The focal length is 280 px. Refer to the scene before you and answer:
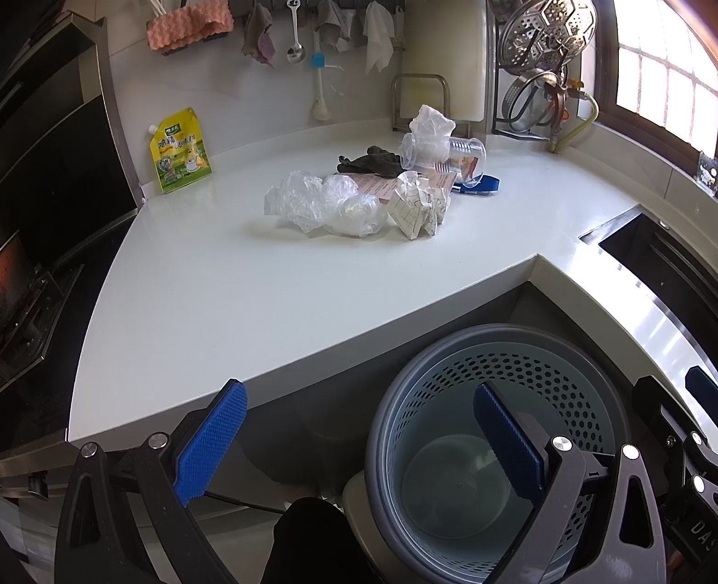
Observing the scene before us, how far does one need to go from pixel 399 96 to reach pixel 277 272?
63.8cm

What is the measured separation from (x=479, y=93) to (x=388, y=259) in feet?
1.434

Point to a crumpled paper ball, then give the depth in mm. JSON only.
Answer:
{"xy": [418, 207], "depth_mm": 253}

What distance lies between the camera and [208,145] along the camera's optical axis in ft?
1.700

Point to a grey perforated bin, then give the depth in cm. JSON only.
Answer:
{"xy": [445, 440], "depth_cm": 38.8}

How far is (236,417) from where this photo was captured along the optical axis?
96mm

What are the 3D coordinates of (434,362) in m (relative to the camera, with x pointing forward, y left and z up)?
(0.258, -0.072, -0.067)

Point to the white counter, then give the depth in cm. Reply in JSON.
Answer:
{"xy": [199, 289], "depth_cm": 23.9}

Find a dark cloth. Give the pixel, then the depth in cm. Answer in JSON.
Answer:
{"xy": [371, 160], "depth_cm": 35.0}

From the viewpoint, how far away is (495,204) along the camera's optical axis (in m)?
0.329

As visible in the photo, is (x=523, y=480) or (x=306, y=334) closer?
(x=523, y=480)

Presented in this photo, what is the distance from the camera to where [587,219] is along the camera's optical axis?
31.2cm

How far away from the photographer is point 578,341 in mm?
235

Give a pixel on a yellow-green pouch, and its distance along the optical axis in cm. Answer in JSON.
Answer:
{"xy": [180, 150], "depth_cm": 47.8}

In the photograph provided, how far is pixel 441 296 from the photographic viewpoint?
0.697ft

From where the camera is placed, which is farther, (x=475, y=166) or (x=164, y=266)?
(x=475, y=166)

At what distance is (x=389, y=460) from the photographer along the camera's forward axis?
196mm

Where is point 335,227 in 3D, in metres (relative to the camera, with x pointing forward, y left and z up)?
(0.272, 0.023, 0.063)

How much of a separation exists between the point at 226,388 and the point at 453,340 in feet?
0.711

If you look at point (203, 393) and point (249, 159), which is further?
point (249, 159)

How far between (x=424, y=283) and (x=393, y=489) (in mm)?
167

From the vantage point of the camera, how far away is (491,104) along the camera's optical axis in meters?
0.474
